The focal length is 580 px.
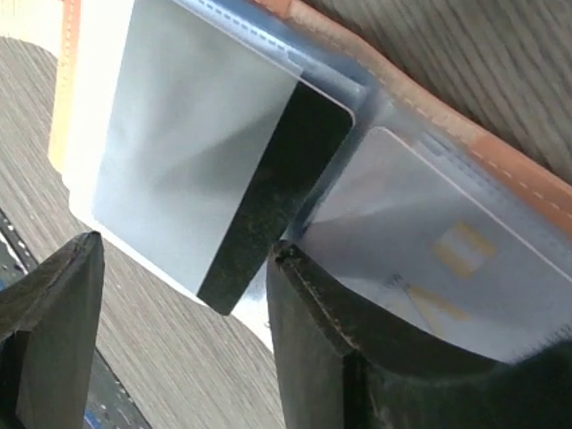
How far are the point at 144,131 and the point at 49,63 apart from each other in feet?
0.20

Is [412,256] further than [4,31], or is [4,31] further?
[4,31]

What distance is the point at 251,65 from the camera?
0.12m

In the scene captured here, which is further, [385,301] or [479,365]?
[385,301]

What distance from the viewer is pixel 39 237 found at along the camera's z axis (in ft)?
0.81

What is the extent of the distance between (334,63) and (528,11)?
0.03m

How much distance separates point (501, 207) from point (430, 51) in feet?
0.10

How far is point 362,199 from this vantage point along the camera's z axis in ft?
0.40

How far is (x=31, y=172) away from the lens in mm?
221

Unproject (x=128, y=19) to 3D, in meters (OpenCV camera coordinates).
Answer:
(-0.035, -0.044, 0.125)

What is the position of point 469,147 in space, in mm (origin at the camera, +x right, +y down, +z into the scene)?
(32, -12, 110)

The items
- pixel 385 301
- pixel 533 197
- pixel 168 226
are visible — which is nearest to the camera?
pixel 533 197

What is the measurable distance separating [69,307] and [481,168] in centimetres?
7.9

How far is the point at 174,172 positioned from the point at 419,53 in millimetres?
65

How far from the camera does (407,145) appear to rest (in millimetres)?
113

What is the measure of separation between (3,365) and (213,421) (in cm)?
18.4

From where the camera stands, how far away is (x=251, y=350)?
19.8cm

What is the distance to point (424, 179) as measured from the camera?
11.4 centimetres

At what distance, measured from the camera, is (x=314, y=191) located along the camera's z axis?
0.419 feet

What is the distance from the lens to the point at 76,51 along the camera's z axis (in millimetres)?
145

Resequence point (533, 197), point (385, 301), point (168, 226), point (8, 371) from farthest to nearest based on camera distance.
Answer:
point (168, 226) → point (385, 301) → point (533, 197) → point (8, 371)

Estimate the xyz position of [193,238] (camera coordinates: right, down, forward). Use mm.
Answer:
(-25, 6, 154)

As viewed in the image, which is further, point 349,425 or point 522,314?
point 522,314
